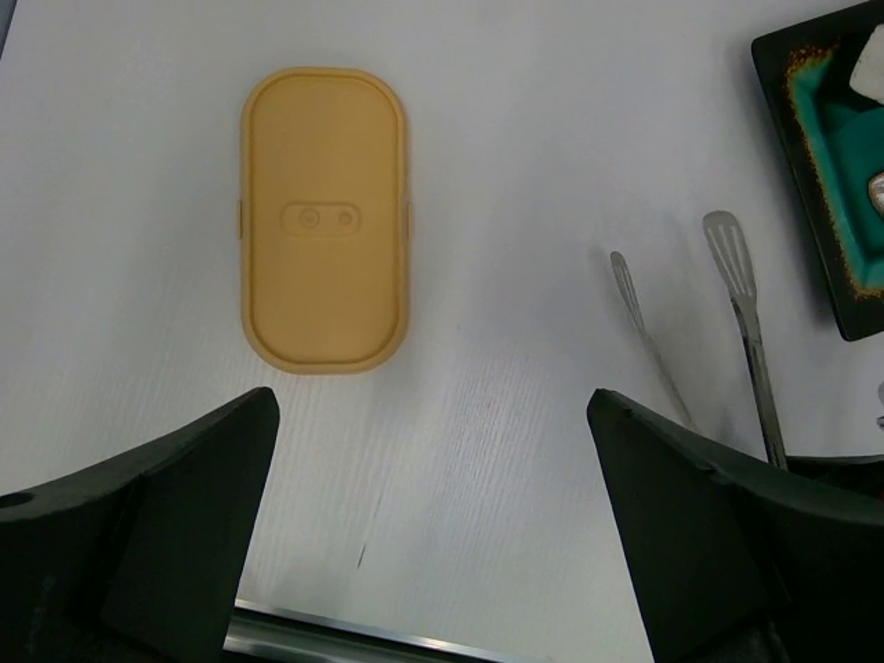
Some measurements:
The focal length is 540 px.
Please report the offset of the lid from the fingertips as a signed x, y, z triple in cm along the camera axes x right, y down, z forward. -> (-7.1, -9.7, 17.7)
